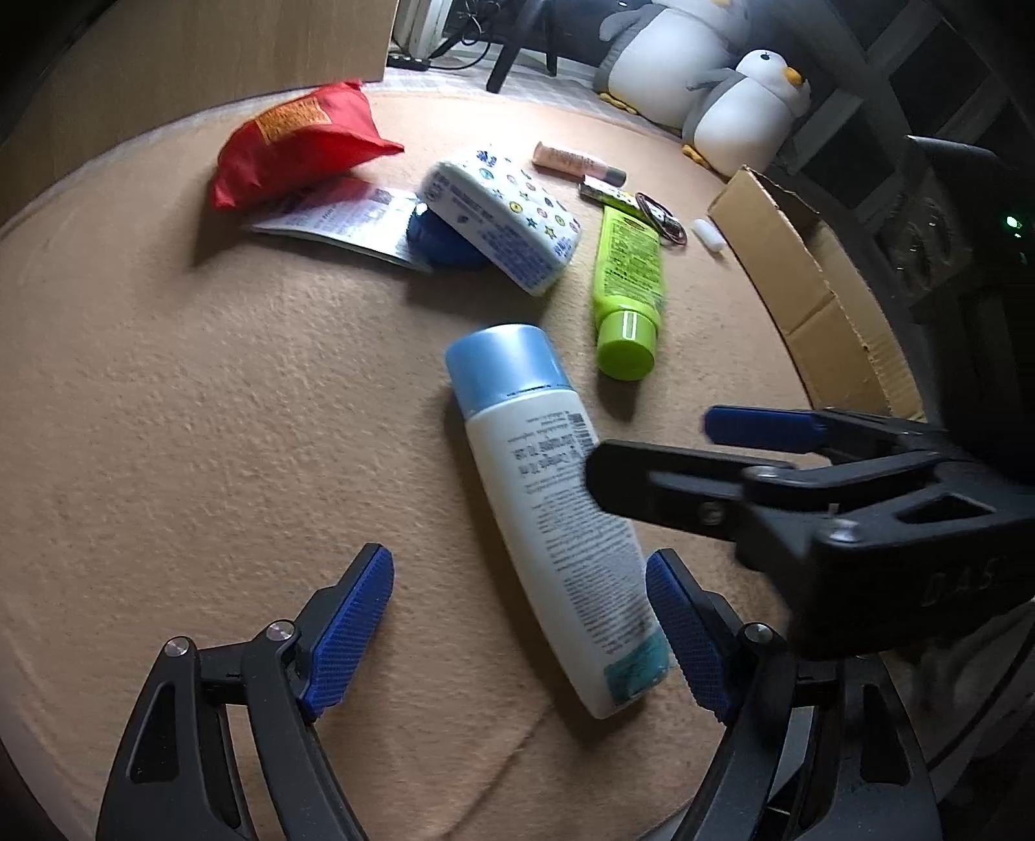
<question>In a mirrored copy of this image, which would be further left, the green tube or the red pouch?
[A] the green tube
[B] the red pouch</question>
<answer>A</answer>
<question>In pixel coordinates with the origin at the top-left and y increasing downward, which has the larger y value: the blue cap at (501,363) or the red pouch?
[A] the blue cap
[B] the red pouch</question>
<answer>A</answer>
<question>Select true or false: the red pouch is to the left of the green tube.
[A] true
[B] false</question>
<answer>A</answer>
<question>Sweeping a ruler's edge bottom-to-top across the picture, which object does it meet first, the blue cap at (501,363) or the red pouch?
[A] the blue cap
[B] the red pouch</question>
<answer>A</answer>
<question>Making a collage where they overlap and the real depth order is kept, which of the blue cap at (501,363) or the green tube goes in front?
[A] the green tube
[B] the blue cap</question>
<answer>B</answer>
